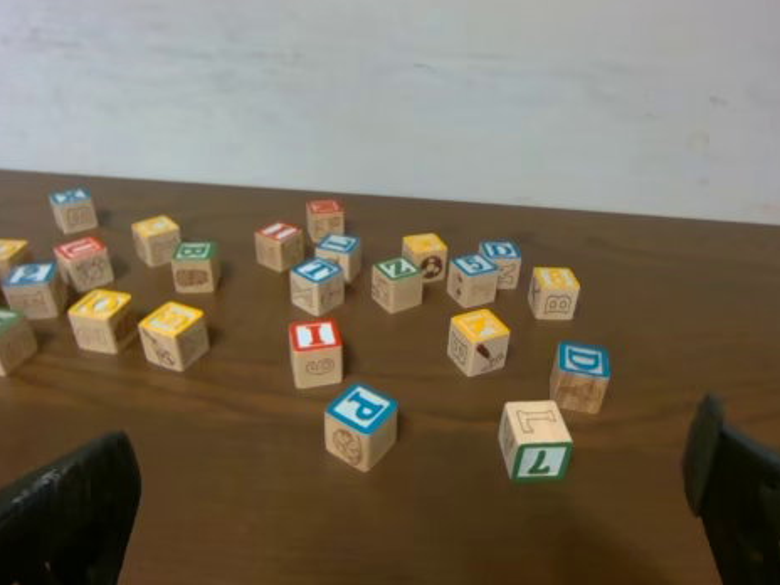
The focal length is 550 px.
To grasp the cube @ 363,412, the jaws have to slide left.
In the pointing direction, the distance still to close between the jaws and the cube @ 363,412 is 6.5 in.
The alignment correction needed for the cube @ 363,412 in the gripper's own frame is 1.0 in left and 4.5 in down.
